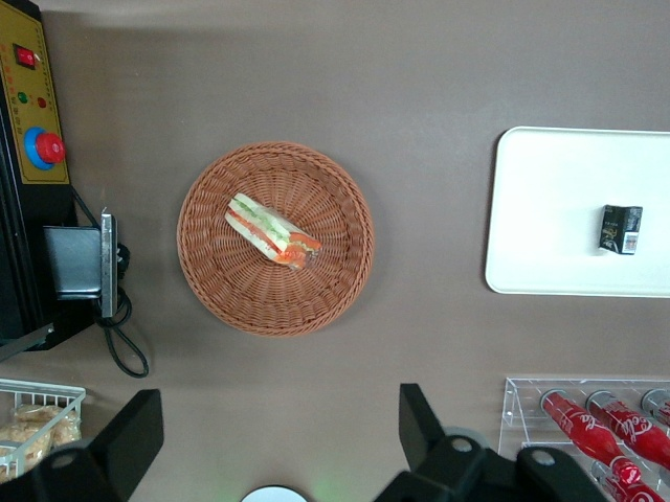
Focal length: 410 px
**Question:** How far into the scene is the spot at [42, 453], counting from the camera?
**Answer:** Approx. 0.630 metres

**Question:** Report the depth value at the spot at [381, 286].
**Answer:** Approx. 0.672 metres

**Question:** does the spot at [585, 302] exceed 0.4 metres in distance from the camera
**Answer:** Yes

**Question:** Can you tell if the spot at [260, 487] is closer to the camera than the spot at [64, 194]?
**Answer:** No

